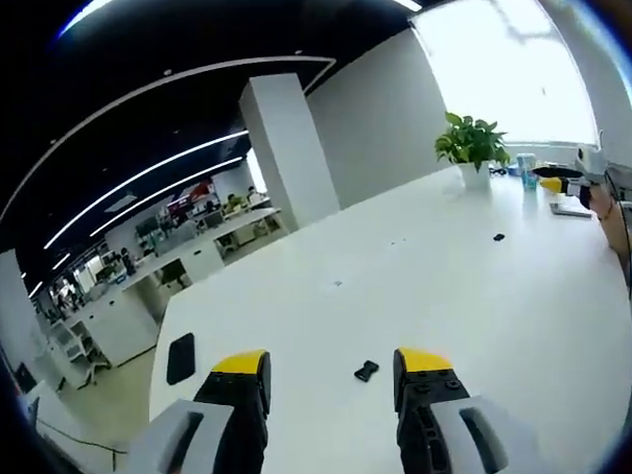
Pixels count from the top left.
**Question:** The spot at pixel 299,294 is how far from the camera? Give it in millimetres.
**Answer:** Depth: 482 millimetres.

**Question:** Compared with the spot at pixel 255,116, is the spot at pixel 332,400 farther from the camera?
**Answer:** No

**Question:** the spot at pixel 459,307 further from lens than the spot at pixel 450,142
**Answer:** No

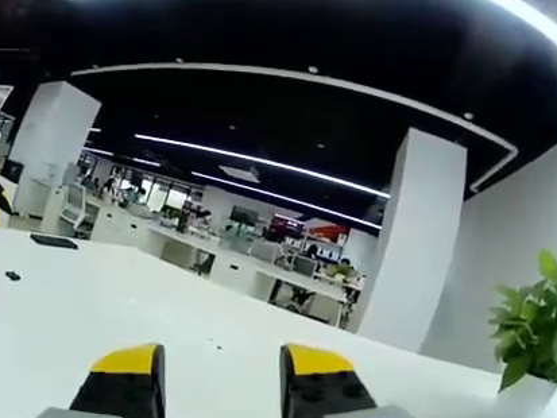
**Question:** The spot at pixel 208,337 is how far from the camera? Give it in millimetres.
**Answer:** Depth: 503 millimetres.

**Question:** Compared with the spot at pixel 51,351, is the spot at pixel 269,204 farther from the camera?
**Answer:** Yes

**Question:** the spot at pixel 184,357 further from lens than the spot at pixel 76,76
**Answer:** No

